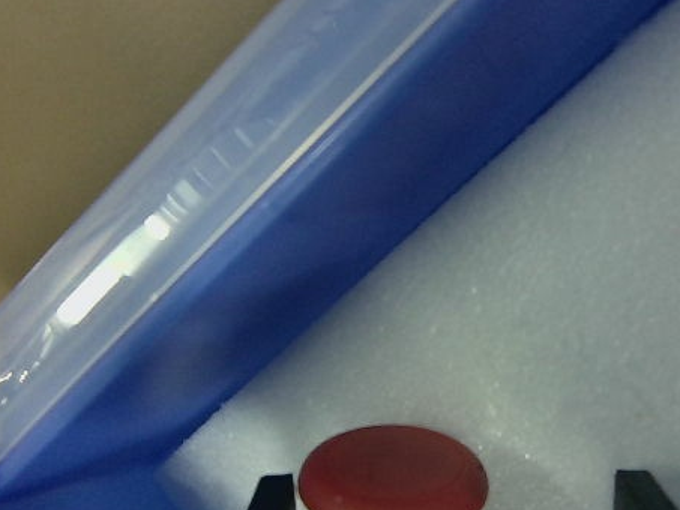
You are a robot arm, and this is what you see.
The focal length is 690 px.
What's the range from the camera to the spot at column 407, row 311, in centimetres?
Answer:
16.2 centimetres
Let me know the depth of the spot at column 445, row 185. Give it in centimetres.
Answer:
15.0 centimetres
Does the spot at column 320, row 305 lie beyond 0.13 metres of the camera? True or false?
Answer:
True
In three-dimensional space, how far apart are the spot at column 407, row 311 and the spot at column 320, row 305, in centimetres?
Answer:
2.0 centimetres
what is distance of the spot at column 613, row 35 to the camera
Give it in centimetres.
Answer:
13.9 centimetres
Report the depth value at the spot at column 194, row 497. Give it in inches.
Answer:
7.1 inches
